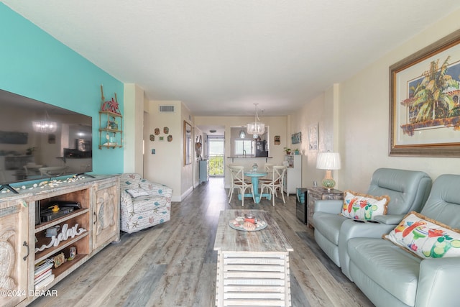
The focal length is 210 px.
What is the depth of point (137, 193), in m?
3.418
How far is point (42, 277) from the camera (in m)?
1.736
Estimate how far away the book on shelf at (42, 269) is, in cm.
178.5
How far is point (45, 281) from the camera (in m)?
1.749
